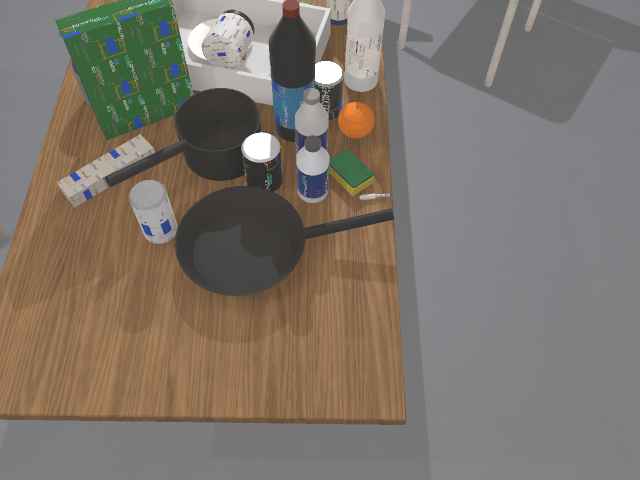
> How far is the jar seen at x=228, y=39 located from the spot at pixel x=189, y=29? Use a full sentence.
Between the jar seen at x=228, y=39 and the spot at pixel x=189, y=29, the distance is 0.25 meters.
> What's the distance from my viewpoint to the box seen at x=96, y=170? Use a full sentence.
The z-distance from the camera to the box seen at x=96, y=170 is 1.25 meters.
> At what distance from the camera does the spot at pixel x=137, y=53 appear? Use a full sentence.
In this image, the depth of the spot at pixel x=137, y=53 is roughly 1.21 meters.
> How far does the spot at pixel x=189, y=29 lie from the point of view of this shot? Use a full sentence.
From where the picture was taken, the spot at pixel x=189, y=29 is about 1.52 meters away.
